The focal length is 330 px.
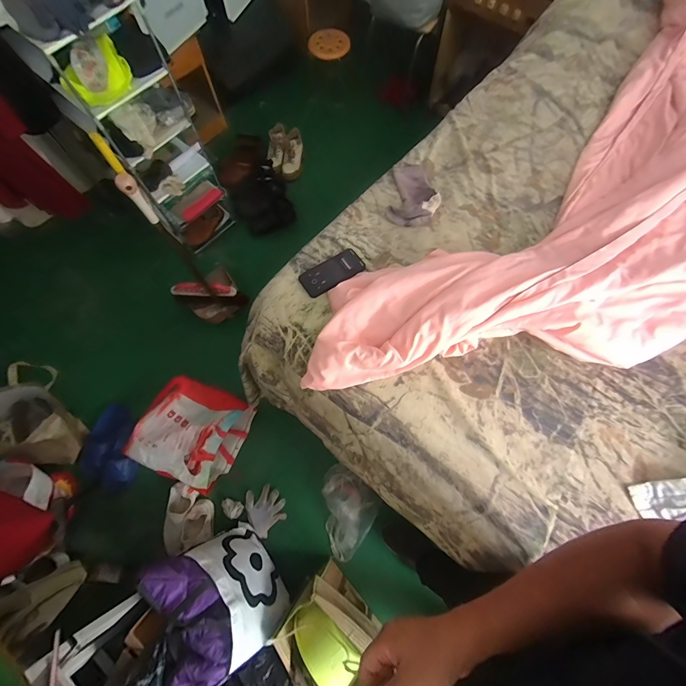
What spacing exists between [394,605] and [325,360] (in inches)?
41.75

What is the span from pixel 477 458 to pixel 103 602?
147.4 centimetres

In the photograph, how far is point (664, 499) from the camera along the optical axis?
635 millimetres

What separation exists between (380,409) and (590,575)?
0.427 m

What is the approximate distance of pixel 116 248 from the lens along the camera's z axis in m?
1.955

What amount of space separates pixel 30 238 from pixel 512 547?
2.485 m

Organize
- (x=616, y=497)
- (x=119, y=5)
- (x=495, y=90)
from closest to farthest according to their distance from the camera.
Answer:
(x=616, y=497)
(x=119, y=5)
(x=495, y=90)

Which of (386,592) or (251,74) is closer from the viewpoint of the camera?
(386,592)

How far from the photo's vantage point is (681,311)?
725 millimetres

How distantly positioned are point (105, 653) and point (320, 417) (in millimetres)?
1148

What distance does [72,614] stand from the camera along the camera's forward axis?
3.694 feet

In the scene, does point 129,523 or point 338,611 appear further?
point 129,523

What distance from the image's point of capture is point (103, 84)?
944 mm

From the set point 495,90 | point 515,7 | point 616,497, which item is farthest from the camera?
point 515,7

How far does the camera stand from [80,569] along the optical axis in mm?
885

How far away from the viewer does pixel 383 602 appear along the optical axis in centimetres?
119.5

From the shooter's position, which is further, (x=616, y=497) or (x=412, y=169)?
(x=412, y=169)

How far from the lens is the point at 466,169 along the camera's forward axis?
958 mm

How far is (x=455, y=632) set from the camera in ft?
1.219

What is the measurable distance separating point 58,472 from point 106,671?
2.381 feet

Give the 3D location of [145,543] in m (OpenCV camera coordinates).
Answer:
(-0.909, 0.921, 1.500)

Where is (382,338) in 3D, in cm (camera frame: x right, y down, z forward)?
(8.8, -1.1, 72.6)

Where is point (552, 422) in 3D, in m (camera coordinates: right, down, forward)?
(0.450, 0.171, 0.701)
